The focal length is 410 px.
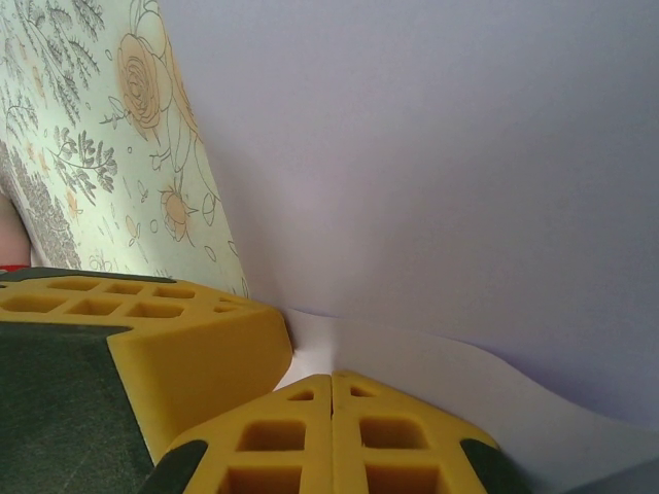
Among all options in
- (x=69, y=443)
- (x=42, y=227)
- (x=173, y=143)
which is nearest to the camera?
(x=69, y=443)

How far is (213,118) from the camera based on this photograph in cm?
9.6

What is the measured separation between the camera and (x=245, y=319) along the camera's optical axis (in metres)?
0.088

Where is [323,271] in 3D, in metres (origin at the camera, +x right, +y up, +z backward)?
(-0.001, -0.005, -0.084)

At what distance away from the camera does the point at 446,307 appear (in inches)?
2.53

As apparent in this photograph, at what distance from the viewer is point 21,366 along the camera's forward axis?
6.5 cm

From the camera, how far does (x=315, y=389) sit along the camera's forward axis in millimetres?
82

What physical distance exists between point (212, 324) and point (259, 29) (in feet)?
0.188

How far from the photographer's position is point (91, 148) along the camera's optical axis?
171mm

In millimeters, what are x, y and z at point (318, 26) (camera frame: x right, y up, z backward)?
(-2, 36, -65)

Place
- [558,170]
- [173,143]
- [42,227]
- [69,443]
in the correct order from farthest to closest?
1. [42,227]
2. [173,143]
3. [69,443]
4. [558,170]

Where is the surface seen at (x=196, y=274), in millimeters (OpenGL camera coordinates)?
(-44, -9, -132)

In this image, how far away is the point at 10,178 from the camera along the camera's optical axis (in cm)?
36.7

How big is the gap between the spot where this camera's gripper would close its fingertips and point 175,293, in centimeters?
4.8

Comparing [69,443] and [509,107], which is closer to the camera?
[509,107]

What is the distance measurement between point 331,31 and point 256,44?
0.78 inches

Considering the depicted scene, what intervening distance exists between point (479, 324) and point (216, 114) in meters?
0.073

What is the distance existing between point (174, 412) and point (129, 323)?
0.019 metres

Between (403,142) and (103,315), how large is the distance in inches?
2.84

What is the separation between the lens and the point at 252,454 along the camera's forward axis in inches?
2.38

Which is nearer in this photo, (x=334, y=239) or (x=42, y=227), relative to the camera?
(x=334, y=239)

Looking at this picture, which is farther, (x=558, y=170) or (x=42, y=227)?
(x=42, y=227)

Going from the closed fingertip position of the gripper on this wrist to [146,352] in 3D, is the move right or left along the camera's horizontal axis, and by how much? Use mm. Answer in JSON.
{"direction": "left", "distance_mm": 32}

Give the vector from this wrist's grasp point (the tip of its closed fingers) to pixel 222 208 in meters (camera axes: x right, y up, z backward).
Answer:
(-0.029, 0.044, -0.013)

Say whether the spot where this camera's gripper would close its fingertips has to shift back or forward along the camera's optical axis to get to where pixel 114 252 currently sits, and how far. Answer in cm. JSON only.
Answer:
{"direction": "forward", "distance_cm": 10.1}

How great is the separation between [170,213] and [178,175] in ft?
0.060

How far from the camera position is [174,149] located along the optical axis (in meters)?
0.116
